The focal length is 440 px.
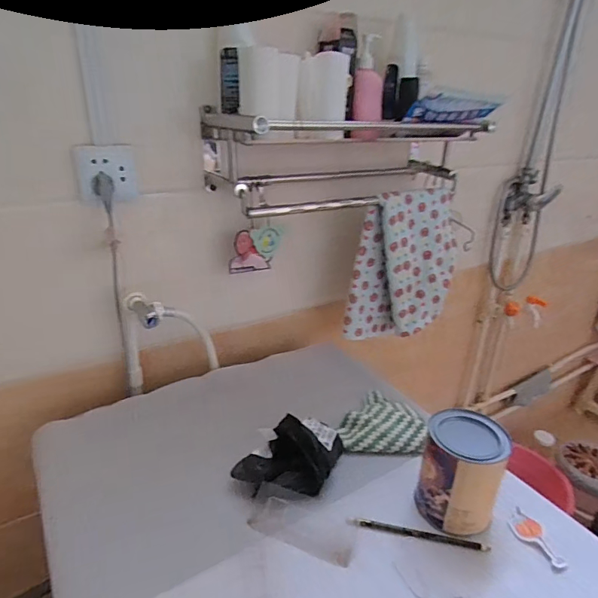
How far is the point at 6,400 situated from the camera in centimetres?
86.1

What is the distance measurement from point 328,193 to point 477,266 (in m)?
0.522

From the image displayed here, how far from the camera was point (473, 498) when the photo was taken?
54.0 cm

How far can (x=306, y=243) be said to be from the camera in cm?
97.2

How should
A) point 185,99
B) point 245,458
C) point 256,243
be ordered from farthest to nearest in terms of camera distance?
point 256,243, point 185,99, point 245,458

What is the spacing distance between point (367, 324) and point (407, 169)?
1.237 ft

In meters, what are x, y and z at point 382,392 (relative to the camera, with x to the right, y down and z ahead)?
(0.155, 0.171, 0.812)

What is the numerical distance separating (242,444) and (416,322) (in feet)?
1.604

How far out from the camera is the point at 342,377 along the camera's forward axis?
2.703 ft

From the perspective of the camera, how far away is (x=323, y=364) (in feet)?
2.776

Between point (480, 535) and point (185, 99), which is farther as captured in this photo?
point (185, 99)

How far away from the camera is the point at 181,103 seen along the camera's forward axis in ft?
2.430

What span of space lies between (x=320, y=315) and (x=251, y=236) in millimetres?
301

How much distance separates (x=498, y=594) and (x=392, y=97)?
824mm

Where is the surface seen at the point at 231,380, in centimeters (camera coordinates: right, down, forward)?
(-12.1, 14.6, 78.9)

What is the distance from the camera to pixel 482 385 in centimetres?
152.8

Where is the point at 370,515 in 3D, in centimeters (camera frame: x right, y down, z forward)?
(9.4, 28.4, 57.9)

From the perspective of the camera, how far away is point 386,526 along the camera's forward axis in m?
0.559

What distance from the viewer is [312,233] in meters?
0.968

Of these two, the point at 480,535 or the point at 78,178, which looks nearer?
the point at 480,535

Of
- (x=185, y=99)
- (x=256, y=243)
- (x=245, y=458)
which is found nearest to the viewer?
(x=245, y=458)

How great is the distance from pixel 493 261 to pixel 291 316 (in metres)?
0.709

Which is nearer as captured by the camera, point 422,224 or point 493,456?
point 493,456
